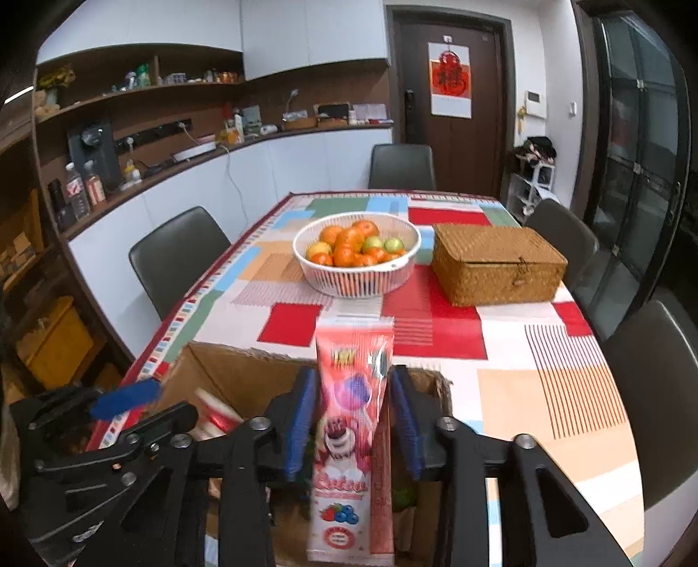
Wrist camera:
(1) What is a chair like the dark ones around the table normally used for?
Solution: It is used for sitting on.
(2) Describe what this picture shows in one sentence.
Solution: A robot gripper holds a pink packet above an open cardboard box on a dining table with a colourful patterned cloth, a basket of fruit and a woven box.
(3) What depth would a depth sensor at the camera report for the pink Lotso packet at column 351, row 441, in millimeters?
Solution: 96mm
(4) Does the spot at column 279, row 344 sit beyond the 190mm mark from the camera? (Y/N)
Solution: Y
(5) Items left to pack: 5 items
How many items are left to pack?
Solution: 5 items
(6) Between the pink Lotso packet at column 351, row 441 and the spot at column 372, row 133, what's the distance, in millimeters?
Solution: 1868mm
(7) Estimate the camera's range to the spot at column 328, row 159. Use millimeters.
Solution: 1706mm
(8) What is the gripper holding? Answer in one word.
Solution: Packet
